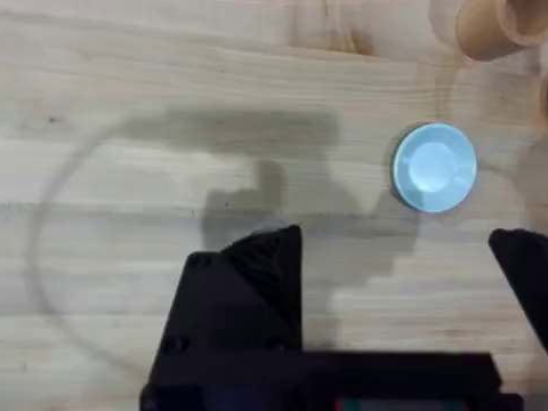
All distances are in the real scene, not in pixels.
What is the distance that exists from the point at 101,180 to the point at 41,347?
0.145 metres

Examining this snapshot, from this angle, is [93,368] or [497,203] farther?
[497,203]

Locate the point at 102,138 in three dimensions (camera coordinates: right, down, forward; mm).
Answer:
(-133, -52, 336)

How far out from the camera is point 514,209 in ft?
1.267

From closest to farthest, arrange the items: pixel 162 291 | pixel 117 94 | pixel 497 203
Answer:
pixel 117 94 < pixel 162 291 < pixel 497 203

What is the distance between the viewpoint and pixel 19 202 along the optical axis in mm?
335

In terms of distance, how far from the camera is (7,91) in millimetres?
324

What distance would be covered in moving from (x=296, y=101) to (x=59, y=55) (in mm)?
182

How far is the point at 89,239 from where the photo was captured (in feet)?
1.131

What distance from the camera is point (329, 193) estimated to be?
14.28 inches

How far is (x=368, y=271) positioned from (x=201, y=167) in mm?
175

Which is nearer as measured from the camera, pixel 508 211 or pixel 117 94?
pixel 117 94

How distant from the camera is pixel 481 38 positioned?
1.086 ft

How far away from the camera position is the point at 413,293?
15.15 inches

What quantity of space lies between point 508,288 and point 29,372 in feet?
1.433

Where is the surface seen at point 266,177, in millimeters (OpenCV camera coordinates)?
(-6, -24, 354)

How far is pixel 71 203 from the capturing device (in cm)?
34.0
